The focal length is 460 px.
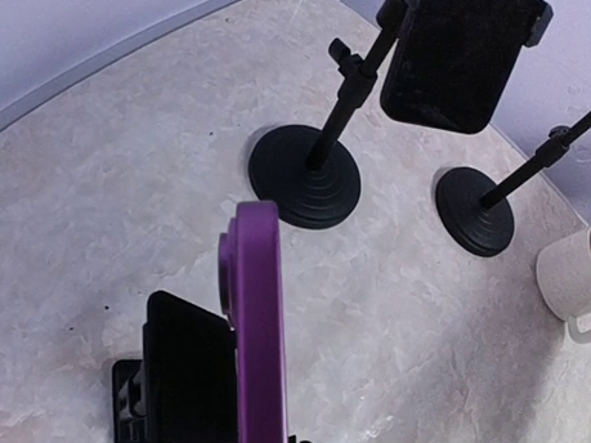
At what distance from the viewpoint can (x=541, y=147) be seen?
407 millimetres

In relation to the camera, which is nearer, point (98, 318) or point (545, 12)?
point (545, 12)

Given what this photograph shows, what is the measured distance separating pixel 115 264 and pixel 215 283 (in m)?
0.082

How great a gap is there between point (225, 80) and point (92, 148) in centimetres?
16.7

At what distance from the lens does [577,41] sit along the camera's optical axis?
20.90 inches

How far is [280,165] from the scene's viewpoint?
1.383 ft

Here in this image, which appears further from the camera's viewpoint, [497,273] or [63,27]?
[497,273]

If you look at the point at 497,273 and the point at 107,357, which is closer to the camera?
the point at 107,357

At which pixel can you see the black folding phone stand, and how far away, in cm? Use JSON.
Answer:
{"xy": [183, 376], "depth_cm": 16.7}

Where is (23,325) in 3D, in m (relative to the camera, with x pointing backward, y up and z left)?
(-0.290, -0.077, 0.201)

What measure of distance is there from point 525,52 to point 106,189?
1.967 ft

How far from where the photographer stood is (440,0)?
0.622ft

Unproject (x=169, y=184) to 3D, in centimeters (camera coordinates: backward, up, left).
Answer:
(-38.9, 3.3, 11.0)

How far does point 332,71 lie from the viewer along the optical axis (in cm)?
54.1

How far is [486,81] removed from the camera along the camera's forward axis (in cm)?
22.3

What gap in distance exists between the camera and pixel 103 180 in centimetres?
36.8

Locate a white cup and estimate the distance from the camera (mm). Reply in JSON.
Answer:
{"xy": [581, 274], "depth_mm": 441}

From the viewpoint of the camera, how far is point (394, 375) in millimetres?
379

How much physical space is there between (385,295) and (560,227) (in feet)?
1.106
